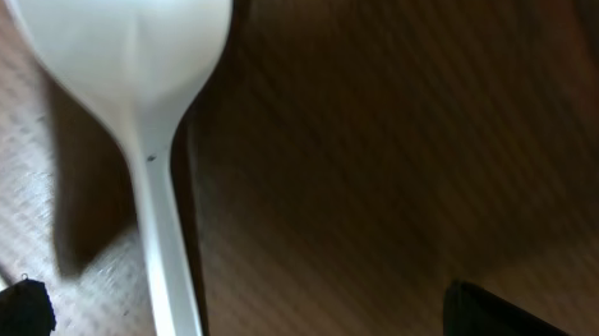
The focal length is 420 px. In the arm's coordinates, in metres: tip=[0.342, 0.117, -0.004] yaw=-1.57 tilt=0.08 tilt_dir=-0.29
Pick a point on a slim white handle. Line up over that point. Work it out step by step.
Slim white handle: pixel (178, 323)
Where the gripper would land: (237, 278)
Offset right in the image ≈ -0.015 m
Offset up in the image ≈ -0.015 m
Image right, in the arm's axes = (cos(yaw), sin(yaw)) = (cos(-1.57), sin(-1.57)) = (0.001, -1.000)
Image up, in the arm's axes = (-sin(yaw), cos(yaw)) = (1.000, 0.001)
Move = offset right * image right + offset up * image up = -0.015 * (0.001, -1.000) + (-0.015) * (1.000, 0.001) = (-0.015, 0.015) m
Goal = tip + move = (0.342, 0.117) + (-0.015, 0.015) = (0.327, 0.132) m
Distance to move = sqrt((-0.015)^2 + 0.015^2) = 0.021 m
Lined up before moving (within 0.02 m)? 0.021 >= 0.02, so no
